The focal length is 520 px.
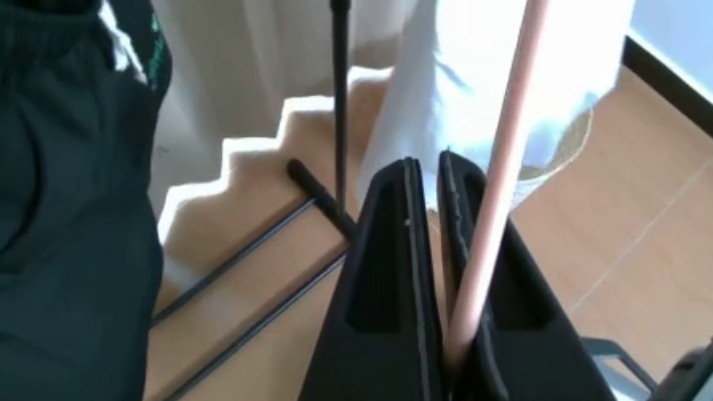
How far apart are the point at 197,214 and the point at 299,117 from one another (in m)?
0.379

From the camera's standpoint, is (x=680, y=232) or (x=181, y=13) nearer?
(x=181, y=13)

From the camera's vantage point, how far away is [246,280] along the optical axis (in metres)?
1.270

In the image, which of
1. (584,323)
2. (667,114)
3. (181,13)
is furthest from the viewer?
(667,114)

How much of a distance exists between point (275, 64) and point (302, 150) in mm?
283

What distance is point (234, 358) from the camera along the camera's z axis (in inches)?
47.17

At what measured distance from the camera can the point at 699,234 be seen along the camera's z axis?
52.65 inches

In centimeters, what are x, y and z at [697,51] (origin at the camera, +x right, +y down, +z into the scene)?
(92.8, -40.6, 135.6)

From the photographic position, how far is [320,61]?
1275 millimetres

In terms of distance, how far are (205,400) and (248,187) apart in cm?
51.6

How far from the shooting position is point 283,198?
1355 mm

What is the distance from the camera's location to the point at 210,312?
4.058 ft

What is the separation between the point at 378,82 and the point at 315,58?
0.971ft

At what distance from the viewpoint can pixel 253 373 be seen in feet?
3.892

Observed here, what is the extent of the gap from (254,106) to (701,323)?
120.4cm

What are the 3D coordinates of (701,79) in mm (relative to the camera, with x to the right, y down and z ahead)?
(964, -341, 1395)

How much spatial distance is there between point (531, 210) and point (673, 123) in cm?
54.9

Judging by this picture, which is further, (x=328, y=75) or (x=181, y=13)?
(x=328, y=75)

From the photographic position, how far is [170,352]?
1.199 meters

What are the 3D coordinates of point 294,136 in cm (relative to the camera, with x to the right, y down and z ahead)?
(-16.5, -17.5, 142.8)

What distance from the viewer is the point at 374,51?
1428 mm

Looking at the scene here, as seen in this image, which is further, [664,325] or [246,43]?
[664,325]

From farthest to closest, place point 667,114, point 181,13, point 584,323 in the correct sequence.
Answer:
point 667,114 → point 584,323 → point 181,13
